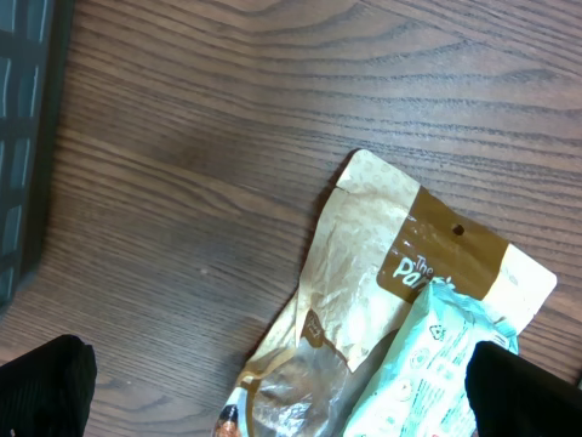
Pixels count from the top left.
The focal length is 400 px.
If each object's y is its pixel distance from the top edge of the image, which is farther from zero, the shiny crinkled plastic wrapper seen at (393,242) or the teal packet seen at (412,404)?
the teal packet
In the camera's view, which direction should the gripper travel to get farther from the teal packet seen at (412,404), right or left?
left
Would a small rightward shift of the gripper, as seen by the wrist camera, take it away from or toward the shiny crinkled plastic wrapper seen at (393,242)?
toward
Within the frame, could more equal-width items be lined up side by side to the right of the shiny crinkled plastic wrapper seen at (393,242) than to its left?
no
